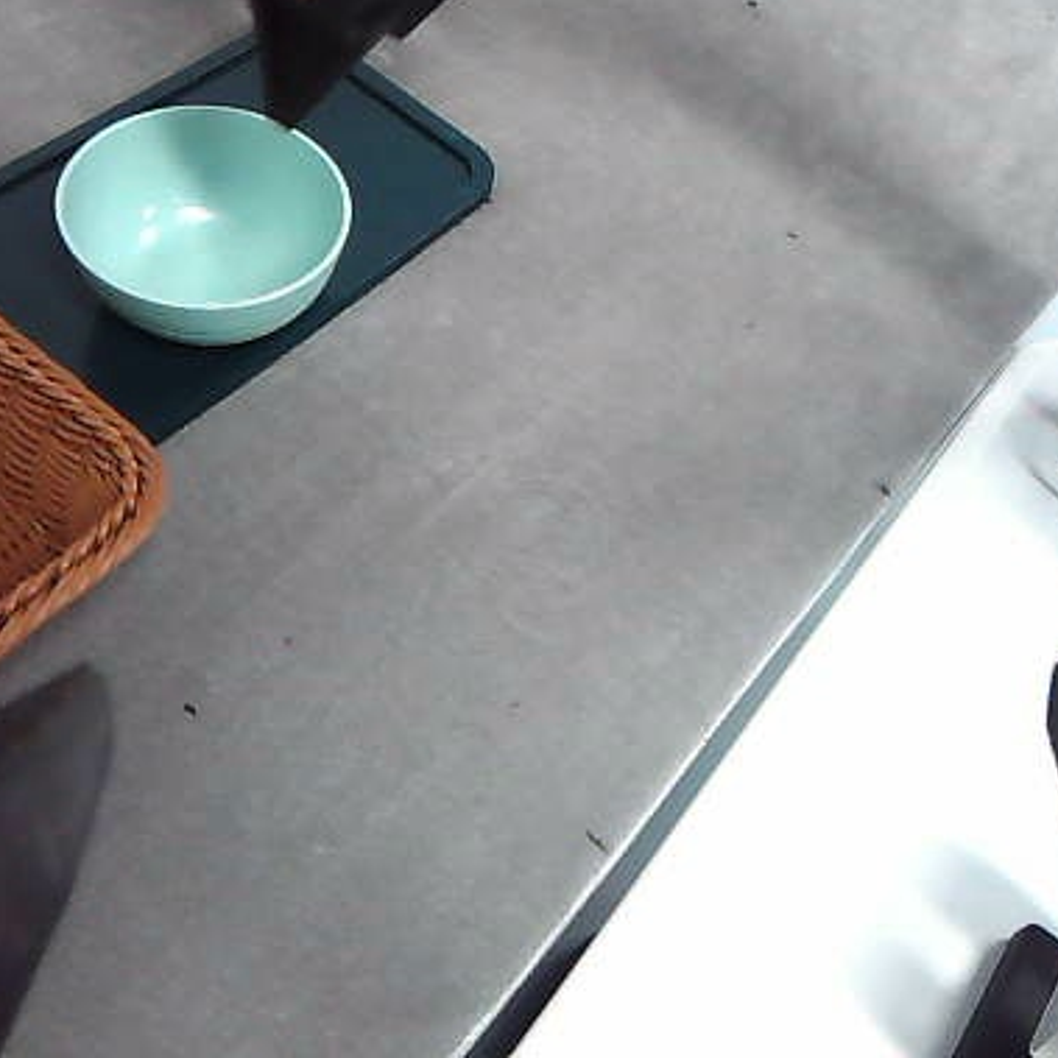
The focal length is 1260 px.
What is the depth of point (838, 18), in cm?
81.5
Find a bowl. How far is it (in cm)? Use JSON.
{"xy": [202, 213], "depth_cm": 60.5}
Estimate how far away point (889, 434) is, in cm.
62.0
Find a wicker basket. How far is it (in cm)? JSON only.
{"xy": [26, 487], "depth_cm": 49.5}
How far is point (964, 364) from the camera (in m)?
0.657
